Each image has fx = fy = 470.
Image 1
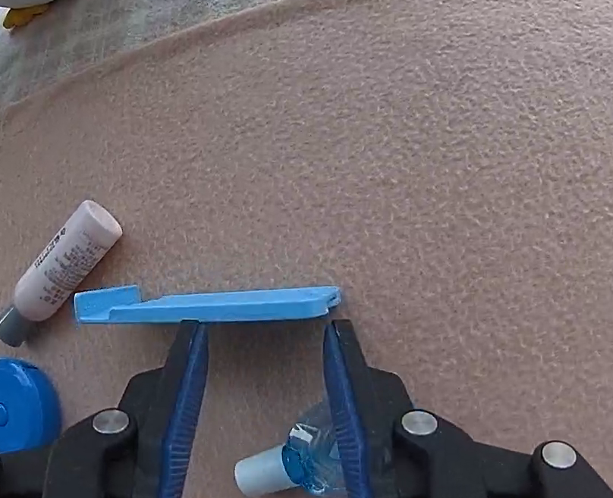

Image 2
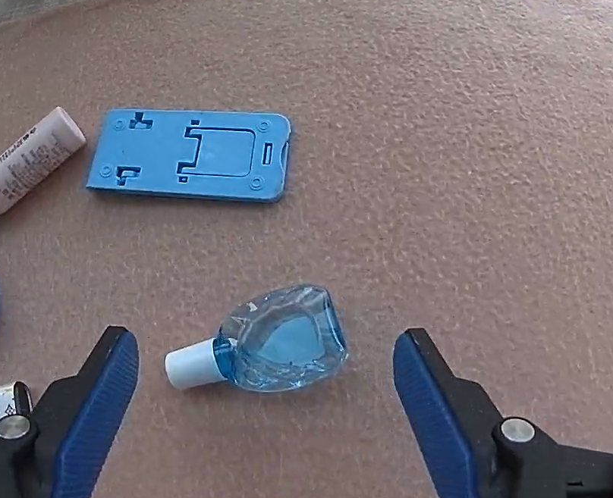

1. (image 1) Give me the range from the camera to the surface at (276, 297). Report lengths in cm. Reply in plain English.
Along the camera's viewing axis, the surface at (276, 297) is 12.4 cm out.
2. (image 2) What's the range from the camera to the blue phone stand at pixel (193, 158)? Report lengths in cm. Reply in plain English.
The blue phone stand at pixel (193, 158) sits 16.8 cm from the camera.
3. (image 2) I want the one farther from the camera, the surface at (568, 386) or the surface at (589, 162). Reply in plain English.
In terms of distance to the camera, between the surface at (568, 386) and the surface at (589, 162) the larger belongs to the surface at (589, 162).
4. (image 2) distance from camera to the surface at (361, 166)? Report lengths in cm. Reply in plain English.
As far as I can tell, the surface at (361, 166) is 17.0 cm from the camera.
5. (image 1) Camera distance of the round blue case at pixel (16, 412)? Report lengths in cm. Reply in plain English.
From where the picture was taken, the round blue case at pixel (16, 412) is about 15.2 cm away.
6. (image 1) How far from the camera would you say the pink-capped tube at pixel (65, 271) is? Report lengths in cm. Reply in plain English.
Looking through the camera, the pink-capped tube at pixel (65, 271) is about 16.2 cm away.
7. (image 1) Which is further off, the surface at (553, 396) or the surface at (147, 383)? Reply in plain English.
Of the surface at (553, 396) and the surface at (147, 383), the one with the larger depth is the surface at (553, 396).
